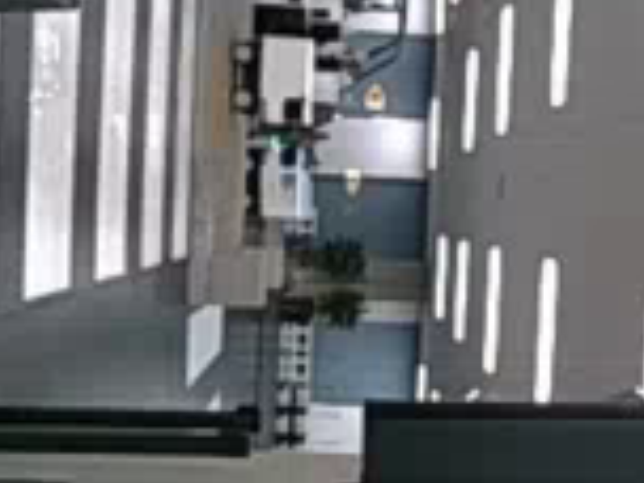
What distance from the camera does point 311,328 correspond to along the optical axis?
11.860 meters

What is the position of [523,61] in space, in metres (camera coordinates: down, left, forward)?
(-1.560, -1.752, 7.835)

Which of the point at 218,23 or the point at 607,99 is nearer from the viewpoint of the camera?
the point at 607,99

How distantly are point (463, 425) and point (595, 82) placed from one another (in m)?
4.528

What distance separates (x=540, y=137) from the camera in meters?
7.179

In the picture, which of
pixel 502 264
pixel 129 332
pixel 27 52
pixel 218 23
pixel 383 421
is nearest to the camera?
pixel 383 421

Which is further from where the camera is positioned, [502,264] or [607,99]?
[502,264]

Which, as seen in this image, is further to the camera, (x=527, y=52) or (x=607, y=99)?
(x=527, y=52)

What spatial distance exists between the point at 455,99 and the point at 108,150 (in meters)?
7.127

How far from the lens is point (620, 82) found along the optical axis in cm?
526.0

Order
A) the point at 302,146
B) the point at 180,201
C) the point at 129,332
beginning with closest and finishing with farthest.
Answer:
the point at 129,332 → the point at 180,201 → the point at 302,146

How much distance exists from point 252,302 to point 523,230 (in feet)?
7.480

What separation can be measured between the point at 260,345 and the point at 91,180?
6.671 m

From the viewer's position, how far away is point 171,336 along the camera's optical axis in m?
6.184

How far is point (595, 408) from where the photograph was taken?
1.780 metres

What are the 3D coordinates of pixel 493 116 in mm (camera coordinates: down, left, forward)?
(-1226, -1696, 8912)

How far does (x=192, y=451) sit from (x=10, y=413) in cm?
55.2

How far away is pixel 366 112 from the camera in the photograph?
1197.5cm

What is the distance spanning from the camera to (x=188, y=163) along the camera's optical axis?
6.561m

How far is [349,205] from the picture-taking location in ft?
39.502

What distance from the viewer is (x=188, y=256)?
6.753 metres

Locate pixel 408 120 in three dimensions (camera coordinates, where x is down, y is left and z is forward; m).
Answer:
(-1.569, -1.151, 11.904)

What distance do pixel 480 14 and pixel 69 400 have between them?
287.46 inches
